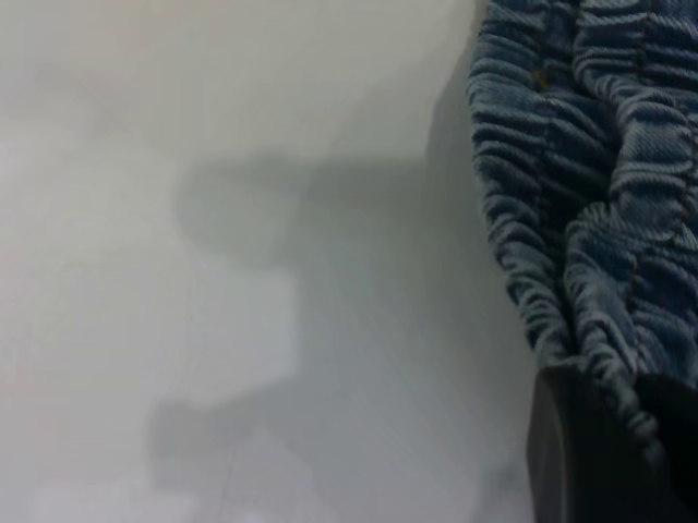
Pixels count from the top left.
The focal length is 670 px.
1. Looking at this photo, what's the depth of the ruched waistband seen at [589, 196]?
Maybe 0.177 meters.
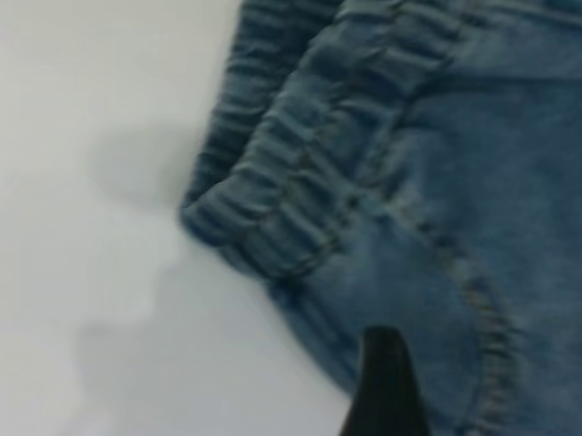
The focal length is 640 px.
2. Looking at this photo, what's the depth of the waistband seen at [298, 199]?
Maybe 0.220 meters.
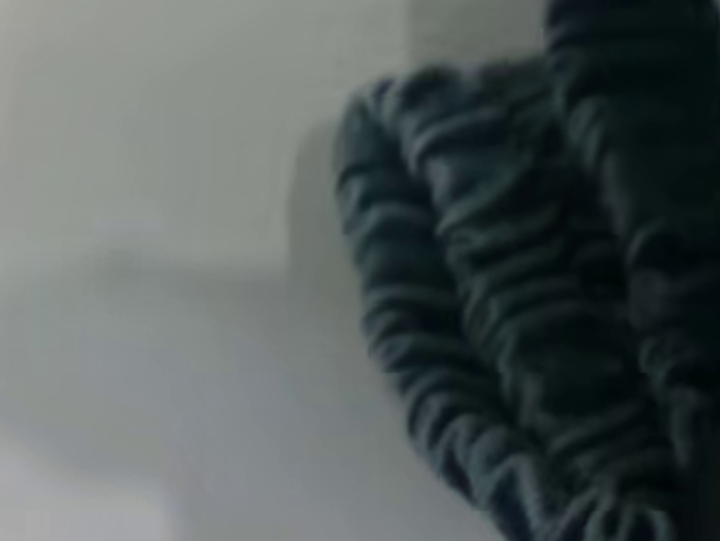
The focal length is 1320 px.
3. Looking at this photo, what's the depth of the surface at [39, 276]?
Maybe 0.210 meters.
